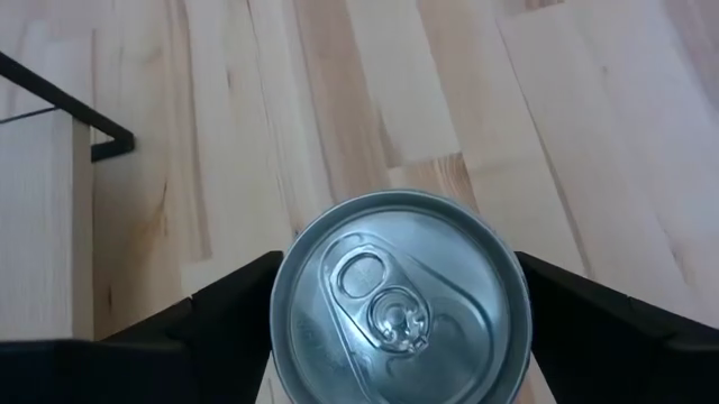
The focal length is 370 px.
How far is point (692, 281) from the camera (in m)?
0.178
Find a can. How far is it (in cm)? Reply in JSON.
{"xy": [400, 315], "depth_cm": 8.2}
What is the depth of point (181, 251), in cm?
21.3
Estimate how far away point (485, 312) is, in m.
0.081
